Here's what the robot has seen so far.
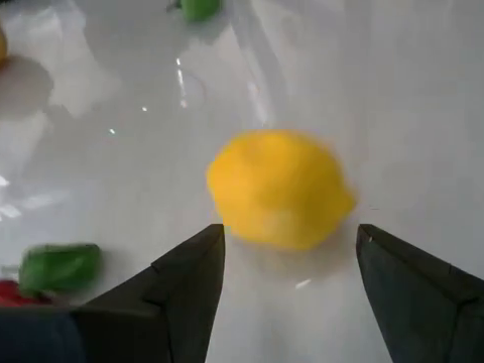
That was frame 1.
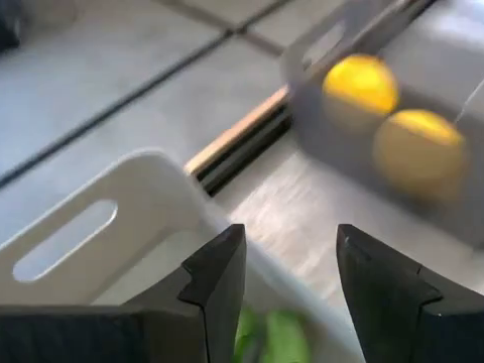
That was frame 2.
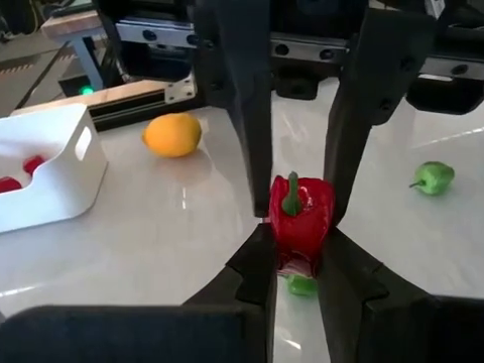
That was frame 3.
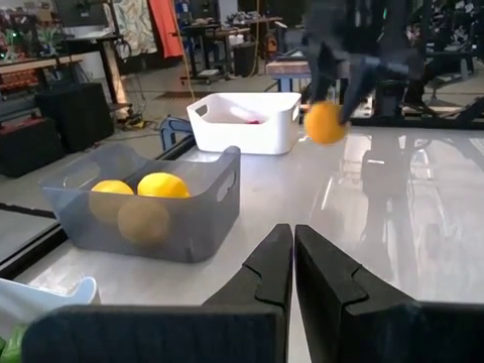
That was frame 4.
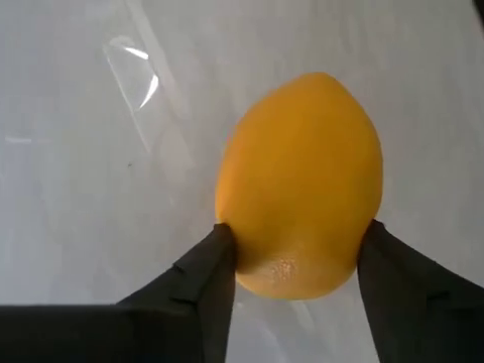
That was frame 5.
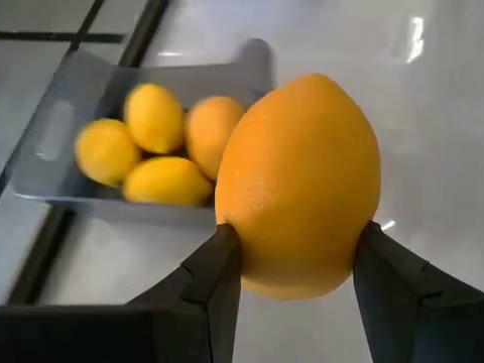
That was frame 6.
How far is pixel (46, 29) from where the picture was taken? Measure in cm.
Somewhere near 201.0cm.
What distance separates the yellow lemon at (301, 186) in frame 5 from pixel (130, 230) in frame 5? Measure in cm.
They're about 7.8cm apart.
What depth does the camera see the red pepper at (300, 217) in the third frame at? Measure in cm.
Around 9.5cm.
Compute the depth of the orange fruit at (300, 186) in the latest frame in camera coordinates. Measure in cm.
Somewhere near 9.1cm.
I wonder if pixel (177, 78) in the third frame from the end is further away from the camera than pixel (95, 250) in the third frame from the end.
Yep.
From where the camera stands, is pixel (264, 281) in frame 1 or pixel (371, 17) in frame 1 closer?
Pixel (264, 281) in frame 1 is the nearer one.
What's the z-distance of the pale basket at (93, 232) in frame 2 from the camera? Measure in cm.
It's about 19.7cm away.
